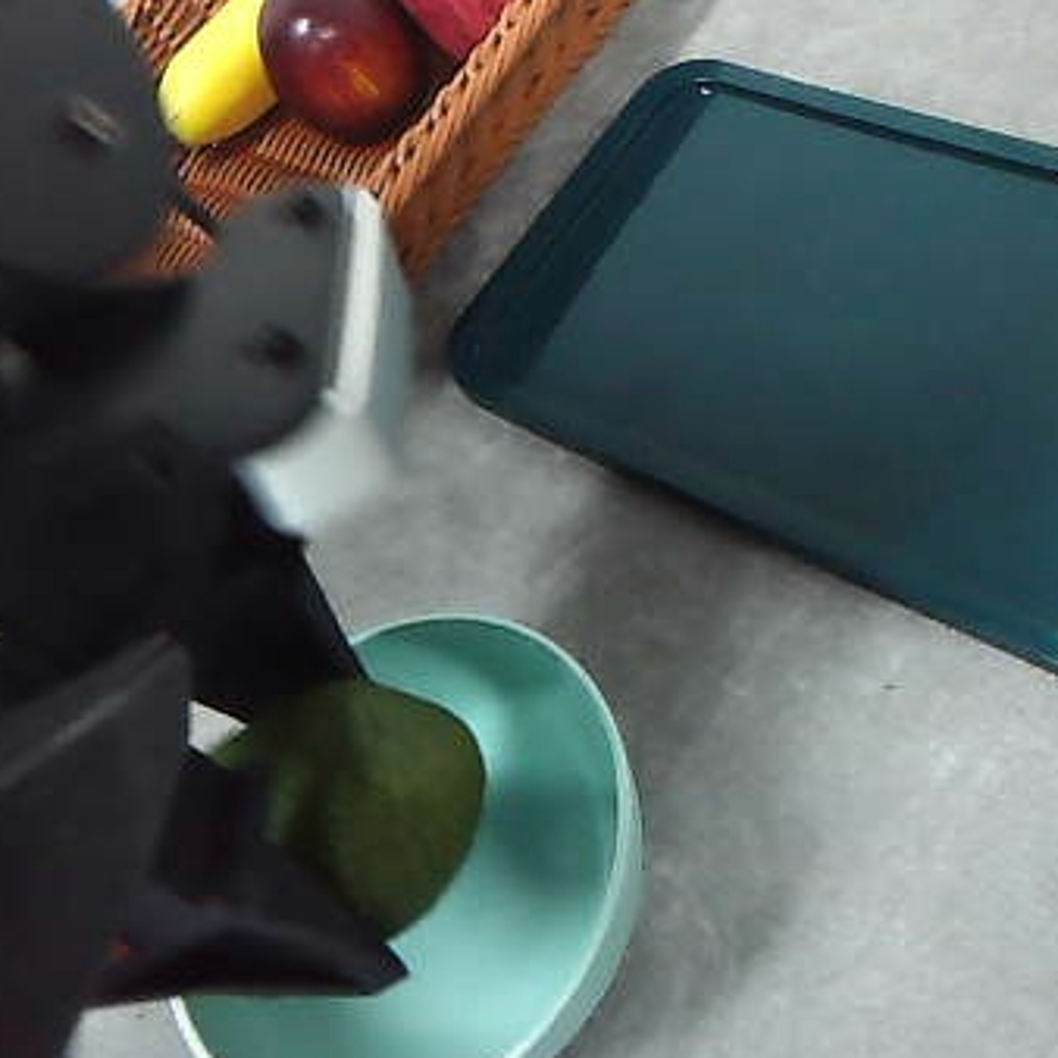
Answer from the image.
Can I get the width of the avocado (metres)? 0.049 metres.
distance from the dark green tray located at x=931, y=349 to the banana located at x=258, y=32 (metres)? 0.284 metres.
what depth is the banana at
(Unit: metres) 0.534 metres.
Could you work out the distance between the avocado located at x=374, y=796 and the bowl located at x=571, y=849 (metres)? 0.110 metres.
